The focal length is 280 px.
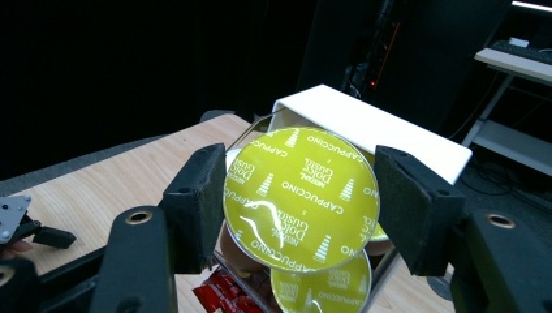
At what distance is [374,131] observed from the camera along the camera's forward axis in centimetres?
20.7

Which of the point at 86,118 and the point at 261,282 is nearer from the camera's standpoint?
the point at 261,282

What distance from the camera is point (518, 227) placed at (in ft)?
0.208

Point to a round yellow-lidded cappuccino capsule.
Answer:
[301, 197]

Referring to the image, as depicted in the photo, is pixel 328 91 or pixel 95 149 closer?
pixel 328 91

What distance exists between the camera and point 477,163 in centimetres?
183.2

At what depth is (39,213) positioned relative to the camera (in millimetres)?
407

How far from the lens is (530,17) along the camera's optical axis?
1.289 metres

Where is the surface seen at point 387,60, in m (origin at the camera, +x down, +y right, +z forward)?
(-0.608, 0.708, 1.771)

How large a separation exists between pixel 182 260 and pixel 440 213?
69 millimetres

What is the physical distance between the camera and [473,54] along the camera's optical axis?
1.238 meters

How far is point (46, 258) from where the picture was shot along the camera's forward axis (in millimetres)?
356

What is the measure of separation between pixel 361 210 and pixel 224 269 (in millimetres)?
98

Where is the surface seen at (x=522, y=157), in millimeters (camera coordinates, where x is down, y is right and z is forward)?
(-1, 1272, 1438)

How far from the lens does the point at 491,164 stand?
1845mm

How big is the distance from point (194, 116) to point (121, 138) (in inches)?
14.17

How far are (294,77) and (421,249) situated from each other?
61.21 inches

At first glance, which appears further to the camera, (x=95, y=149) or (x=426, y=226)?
(x=95, y=149)
